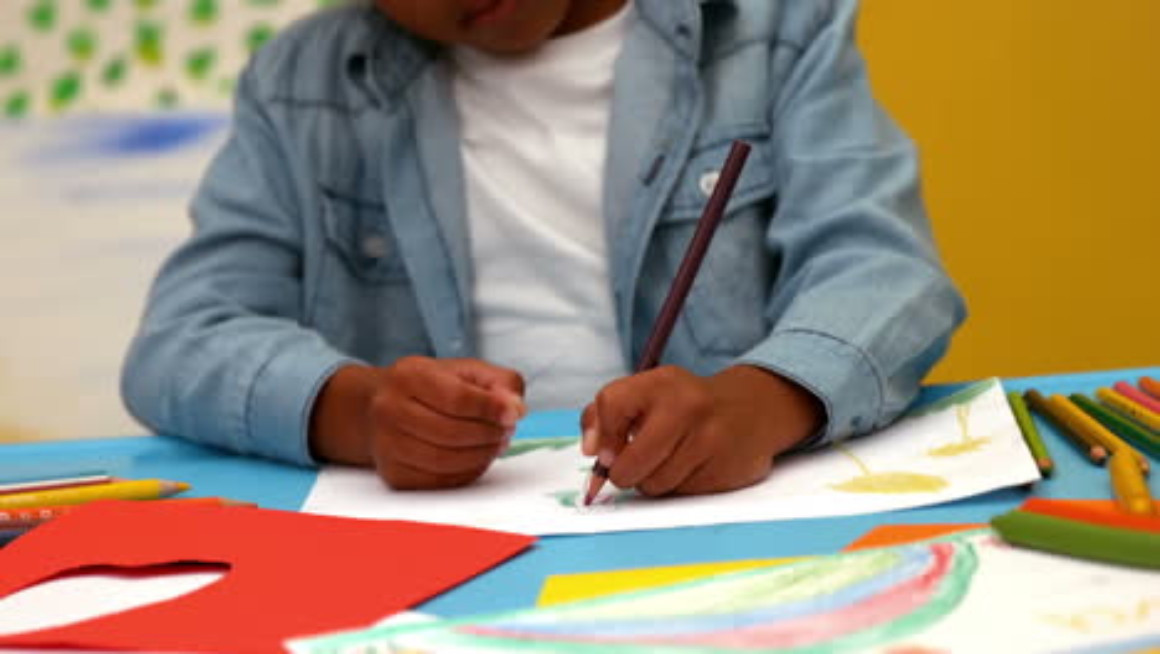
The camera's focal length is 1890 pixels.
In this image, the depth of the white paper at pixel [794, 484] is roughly 30 inches.
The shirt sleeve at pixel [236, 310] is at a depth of 38 inches.
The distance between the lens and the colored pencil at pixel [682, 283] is 31 inches.
